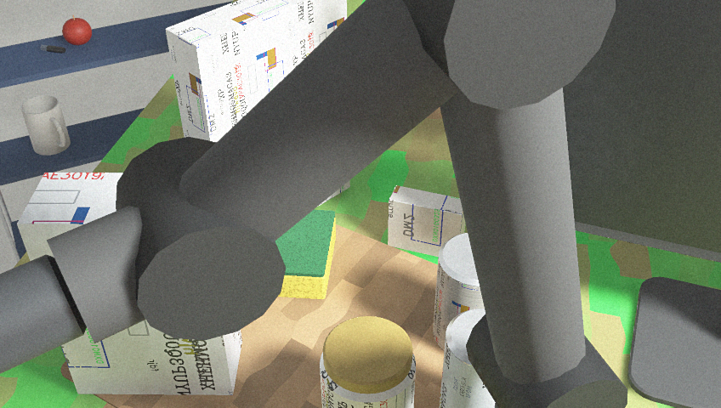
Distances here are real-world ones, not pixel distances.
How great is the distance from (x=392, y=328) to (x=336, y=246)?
24.5cm

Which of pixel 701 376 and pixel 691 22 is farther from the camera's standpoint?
pixel 701 376

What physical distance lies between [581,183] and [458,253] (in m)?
0.129

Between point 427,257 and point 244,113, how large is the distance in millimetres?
264

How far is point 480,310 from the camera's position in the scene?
67.8 cm

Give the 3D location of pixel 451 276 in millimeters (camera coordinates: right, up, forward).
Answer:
(82, -66, 730)

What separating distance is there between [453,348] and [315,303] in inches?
9.38

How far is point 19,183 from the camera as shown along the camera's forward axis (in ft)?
8.274

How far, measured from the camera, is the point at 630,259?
2.970 feet

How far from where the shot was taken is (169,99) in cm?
118.2

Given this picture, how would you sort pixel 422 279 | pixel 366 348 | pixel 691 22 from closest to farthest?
pixel 691 22
pixel 366 348
pixel 422 279

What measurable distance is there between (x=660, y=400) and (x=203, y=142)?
20.55 inches

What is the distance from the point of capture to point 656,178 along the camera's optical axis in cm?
70.1

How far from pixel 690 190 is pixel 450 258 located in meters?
0.218

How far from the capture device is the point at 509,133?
361mm

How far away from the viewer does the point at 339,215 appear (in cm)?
97.0

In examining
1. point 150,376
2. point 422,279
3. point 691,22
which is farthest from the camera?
point 422,279

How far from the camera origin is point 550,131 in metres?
0.368

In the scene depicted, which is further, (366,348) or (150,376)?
(150,376)

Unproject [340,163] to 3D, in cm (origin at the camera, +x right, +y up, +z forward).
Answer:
(-0.9, 1.9, 36.8)

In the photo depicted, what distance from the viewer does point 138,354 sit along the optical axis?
2.371ft

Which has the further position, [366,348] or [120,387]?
[120,387]

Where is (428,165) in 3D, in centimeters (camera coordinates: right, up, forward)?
(9.0, 5.1, 104.9)
